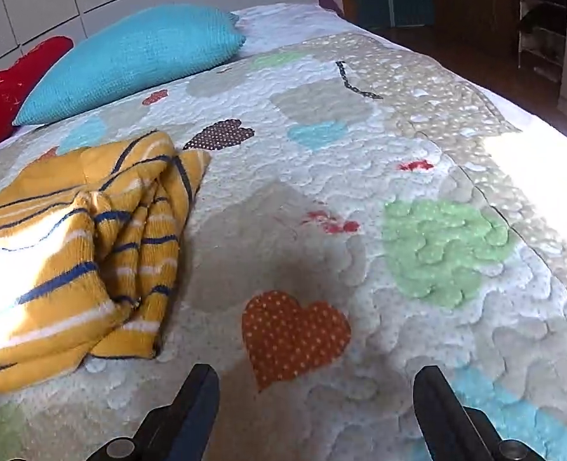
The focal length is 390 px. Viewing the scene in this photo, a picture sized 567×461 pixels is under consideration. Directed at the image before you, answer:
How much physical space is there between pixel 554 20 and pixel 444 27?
1.259 m

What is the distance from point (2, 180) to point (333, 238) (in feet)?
1.815

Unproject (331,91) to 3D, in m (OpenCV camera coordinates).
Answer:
(0.051, -0.156, 0.413)

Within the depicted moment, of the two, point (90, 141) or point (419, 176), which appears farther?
point (90, 141)

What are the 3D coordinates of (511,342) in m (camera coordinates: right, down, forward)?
(0.107, 0.051, 0.156)

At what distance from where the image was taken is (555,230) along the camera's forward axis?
7.96 inches

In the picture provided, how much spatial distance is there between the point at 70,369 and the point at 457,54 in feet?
8.432

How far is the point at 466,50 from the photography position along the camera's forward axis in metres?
2.173

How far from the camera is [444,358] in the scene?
0.523 ft

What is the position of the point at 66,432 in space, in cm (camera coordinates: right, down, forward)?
(-12.0, 10.4, 16.6)

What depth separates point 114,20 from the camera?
1.773 meters

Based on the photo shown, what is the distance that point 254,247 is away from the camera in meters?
0.247

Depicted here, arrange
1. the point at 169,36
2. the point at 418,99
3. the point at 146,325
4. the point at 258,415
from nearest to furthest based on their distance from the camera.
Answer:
the point at 258,415 < the point at 146,325 < the point at 418,99 < the point at 169,36

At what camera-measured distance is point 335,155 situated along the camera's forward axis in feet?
1.014

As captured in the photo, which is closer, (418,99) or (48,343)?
(48,343)

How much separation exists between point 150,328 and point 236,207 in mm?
122

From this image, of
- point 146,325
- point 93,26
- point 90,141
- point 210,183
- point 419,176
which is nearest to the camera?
point 146,325

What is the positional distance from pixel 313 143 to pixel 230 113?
0.152 m

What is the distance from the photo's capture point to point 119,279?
0.623 feet

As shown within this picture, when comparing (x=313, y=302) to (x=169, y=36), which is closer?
(x=313, y=302)

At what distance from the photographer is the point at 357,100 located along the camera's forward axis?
38.6 centimetres

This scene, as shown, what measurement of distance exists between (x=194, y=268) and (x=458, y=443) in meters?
0.201

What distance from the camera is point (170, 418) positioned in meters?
0.077
